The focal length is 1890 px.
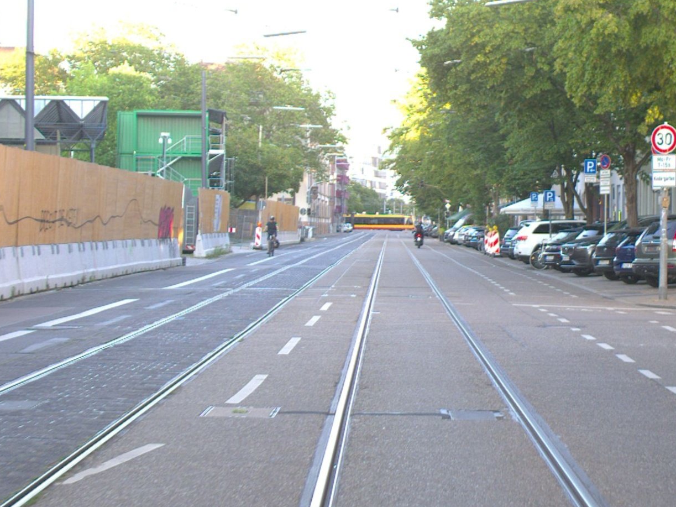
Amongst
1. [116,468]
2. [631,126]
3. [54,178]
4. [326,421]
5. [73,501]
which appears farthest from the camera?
[631,126]

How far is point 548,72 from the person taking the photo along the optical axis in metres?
52.9

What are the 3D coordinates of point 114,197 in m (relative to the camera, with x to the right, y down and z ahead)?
(-5.88, -1.45, 49.93)

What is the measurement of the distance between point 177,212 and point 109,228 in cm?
1443

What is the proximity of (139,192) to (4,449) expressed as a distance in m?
43.4

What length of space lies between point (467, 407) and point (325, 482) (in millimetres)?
4375

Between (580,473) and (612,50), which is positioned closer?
(580,473)

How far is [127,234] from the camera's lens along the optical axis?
5270 centimetres

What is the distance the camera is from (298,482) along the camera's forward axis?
35.3 ft

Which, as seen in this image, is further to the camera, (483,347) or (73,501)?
(483,347)

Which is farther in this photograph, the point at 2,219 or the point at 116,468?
the point at 2,219

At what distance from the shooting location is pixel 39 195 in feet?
131

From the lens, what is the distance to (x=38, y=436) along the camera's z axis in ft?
41.3

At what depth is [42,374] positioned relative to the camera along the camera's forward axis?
57.5 feet

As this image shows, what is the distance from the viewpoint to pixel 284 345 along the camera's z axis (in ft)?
71.5

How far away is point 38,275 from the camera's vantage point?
39.6 meters

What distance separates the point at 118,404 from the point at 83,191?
30.3m

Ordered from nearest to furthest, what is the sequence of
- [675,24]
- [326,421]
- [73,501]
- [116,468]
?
[73,501] < [116,468] < [326,421] < [675,24]

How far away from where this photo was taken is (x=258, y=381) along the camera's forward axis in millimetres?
17079

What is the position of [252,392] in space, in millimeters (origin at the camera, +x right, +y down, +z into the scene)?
(-718, 1164, 15938)

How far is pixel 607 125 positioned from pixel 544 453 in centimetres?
4671

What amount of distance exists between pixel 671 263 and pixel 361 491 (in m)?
36.2

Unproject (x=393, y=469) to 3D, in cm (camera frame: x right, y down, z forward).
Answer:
(33, 127, 1123)
